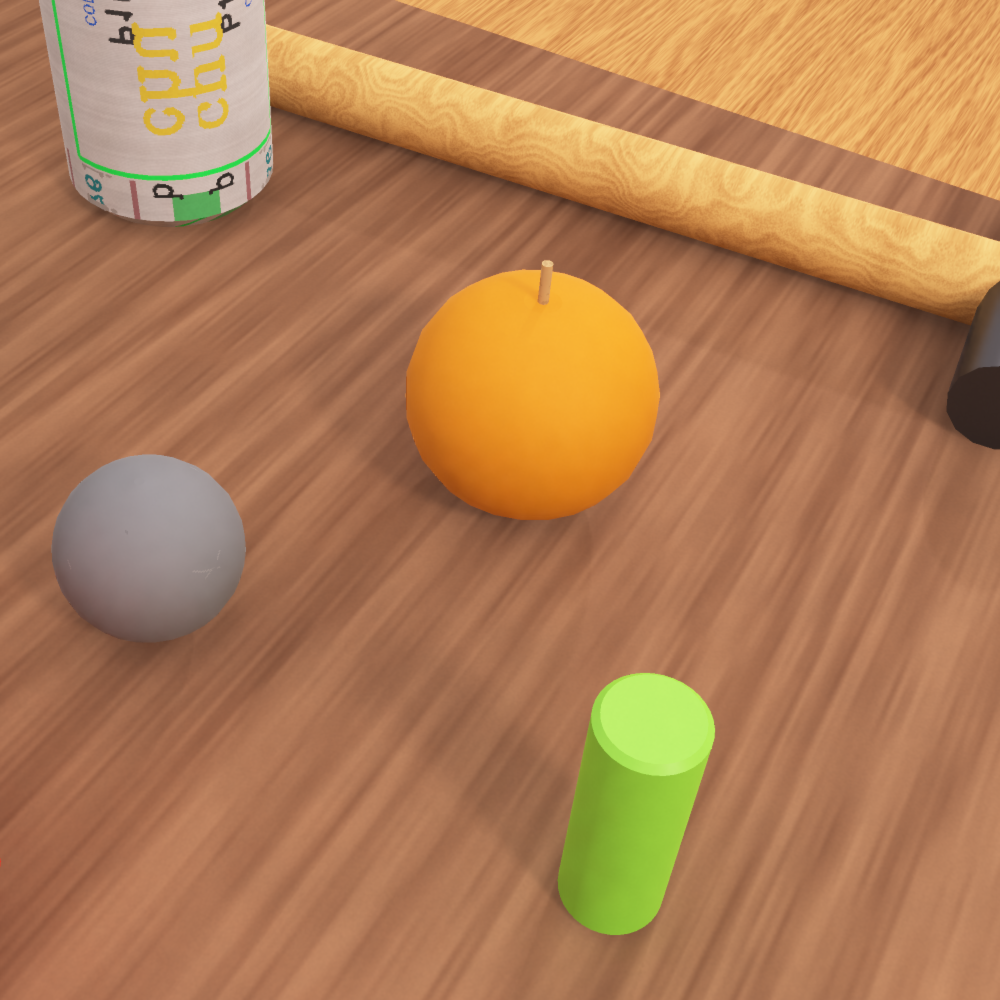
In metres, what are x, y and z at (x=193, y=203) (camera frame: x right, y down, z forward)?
(-0.089, -0.087, 0.392)

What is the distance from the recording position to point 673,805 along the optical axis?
0.221m

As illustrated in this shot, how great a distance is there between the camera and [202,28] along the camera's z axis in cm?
35.8

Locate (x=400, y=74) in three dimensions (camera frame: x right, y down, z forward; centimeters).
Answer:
(-3.2, -13.5, 42.6)

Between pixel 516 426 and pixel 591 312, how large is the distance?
32 mm

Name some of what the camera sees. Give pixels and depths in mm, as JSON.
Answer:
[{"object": "cylinder", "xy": [633, 800], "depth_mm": 219}]

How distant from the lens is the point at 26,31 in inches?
18.91

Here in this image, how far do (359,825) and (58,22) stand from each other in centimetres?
23.2

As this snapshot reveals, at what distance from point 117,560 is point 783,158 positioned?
0.942ft

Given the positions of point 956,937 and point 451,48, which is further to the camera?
point 451,48

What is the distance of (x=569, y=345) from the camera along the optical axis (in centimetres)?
29.2

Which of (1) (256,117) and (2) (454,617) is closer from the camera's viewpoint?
(2) (454,617)

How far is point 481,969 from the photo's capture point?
246 millimetres

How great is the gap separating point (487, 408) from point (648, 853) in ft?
0.342

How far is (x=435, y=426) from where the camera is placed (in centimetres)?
29.9

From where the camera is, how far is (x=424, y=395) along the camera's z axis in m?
0.301

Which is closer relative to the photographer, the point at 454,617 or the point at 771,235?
the point at 454,617

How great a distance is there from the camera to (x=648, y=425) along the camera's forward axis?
30.6cm
